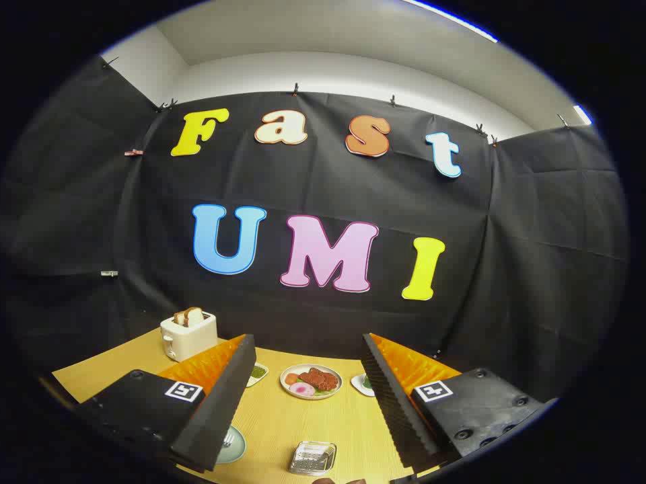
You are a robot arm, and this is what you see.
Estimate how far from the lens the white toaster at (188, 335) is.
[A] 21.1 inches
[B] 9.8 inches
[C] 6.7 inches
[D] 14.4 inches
A
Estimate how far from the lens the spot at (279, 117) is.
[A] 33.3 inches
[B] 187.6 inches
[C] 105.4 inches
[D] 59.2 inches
A
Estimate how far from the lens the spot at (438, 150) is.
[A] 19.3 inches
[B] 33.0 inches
B
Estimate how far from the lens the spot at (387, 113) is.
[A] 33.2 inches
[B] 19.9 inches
A
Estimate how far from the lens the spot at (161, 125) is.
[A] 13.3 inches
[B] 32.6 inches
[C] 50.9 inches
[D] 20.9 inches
B
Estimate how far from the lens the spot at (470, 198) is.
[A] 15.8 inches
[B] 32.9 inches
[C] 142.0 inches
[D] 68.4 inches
B
